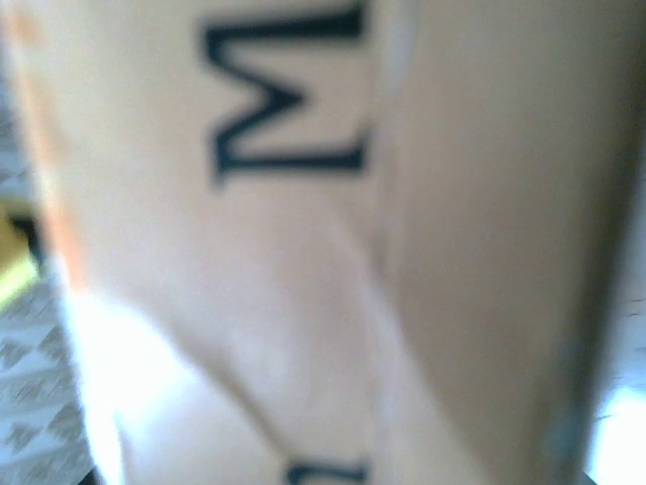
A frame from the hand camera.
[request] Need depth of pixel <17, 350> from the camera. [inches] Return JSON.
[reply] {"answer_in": 24.9}
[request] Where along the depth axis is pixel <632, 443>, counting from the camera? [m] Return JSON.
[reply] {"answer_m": 0.125}
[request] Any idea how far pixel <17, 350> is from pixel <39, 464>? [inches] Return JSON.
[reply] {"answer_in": 7.9}
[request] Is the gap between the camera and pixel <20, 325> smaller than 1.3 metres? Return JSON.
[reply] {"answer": true}
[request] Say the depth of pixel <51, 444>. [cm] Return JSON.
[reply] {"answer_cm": 66.6}
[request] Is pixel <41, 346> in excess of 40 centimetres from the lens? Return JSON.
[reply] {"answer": true}
